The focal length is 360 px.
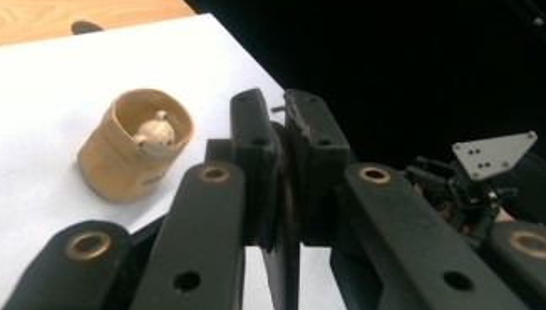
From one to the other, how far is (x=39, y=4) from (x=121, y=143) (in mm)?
289

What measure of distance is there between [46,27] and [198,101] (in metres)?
0.200

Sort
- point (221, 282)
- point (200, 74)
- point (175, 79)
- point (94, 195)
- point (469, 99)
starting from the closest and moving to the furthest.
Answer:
1. point (221, 282)
2. point (94, 195)
3. point (175, 79)
4. point (200, 74)
5. point (469, 99)

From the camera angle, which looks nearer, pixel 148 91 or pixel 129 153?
pixel 129 153

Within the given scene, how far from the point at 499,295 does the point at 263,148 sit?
0.180ft

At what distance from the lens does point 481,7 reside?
1.057 metres

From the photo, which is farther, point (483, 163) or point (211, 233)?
point (483, 163)

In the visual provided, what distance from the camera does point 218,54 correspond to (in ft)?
1.915

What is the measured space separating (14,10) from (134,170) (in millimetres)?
278

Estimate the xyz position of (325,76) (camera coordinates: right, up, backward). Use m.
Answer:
(0.182, 0.275, -1.287)

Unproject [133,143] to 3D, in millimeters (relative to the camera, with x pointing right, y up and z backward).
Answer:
(-102, 9, -259)

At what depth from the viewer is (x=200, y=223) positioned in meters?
0.066

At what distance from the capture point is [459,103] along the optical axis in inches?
46.86

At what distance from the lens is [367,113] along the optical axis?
1296 millimetres

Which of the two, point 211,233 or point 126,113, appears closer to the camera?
point 211,233

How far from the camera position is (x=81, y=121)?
349mm

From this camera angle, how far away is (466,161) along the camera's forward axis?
1.328ft

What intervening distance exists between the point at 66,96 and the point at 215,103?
0.650 feet

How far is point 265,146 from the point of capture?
9.0 cm

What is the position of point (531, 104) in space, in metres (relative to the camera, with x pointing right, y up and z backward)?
(0.774, 0.151, -1.137)

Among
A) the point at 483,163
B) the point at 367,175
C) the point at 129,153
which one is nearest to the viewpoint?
the point at 367,175

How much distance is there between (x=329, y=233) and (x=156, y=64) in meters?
0.437

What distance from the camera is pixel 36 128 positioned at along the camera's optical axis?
1.031 feet
